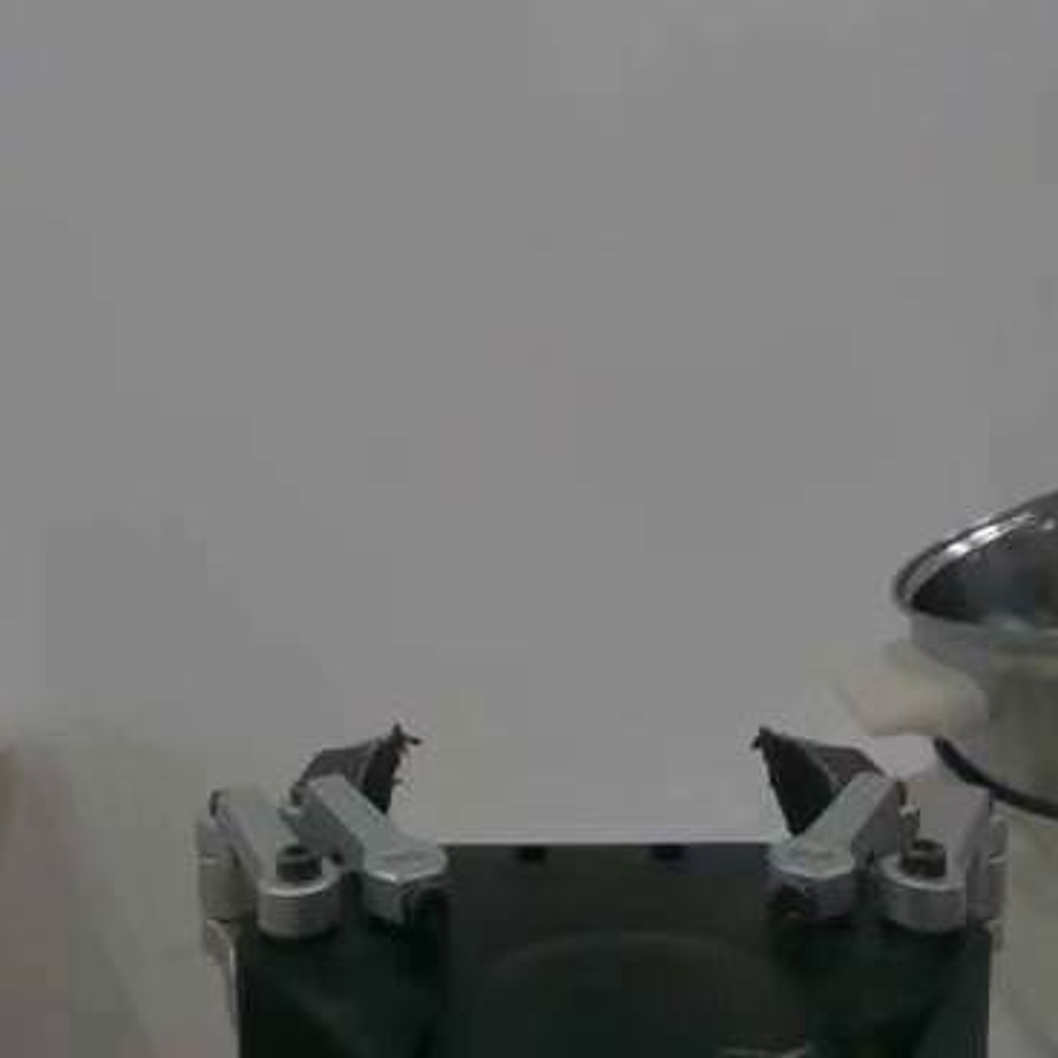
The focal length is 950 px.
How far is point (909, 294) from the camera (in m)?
0.644
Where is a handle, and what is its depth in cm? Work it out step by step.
Location: (909, 697)
Edges: (831, 686), (981, 692)
Size in pixels = sqrt((981 - 831)^2 + (692 - 686)^2) = 150 px
Real size: about 6.3 cm
Distance from the camera = focal length * real size / size in pixels = 950 * 6.3 / 150 = 39.9 cm
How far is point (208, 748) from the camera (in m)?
0.703
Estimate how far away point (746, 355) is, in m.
0.653
